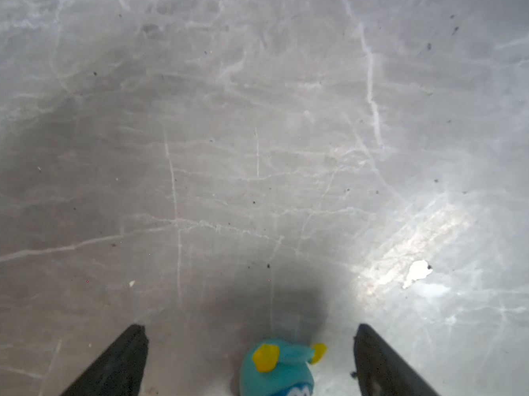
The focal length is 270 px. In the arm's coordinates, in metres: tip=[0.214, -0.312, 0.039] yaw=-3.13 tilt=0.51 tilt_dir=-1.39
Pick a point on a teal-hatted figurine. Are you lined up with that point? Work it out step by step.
Teal-hatted figurine: at (276, 383)
Spot straight below the gripper: (256, 309)
Offset right in the image: about 0.009 m
Offset up in the image: about -0.013 m
Image right, in the arm's axes = (cos(yaw), sin(yaw)) = (cos(-3.13), sin(-3.13)) = (-1.000, -0.012)
Image up, in the arm's axes = (-sin(yaw), cos(yaw)) = (0.012, -1.000)
Move = offset right * image right + offset up * image up = 0.009 * (-1.000, -0.012) + (-0.013) * (0.012, -1.000) = (-0.009, 0.013) m
Goal = tip + move = (0.214, -0.312) + (-0.009, 0.013) = (0.205, -0.299) m
Length of the move = sqrt((-0.009)^2 + 0.013^2) = 0.016 m
Lined up (within 0.02 m)? 0.016 < 0.02, so yes
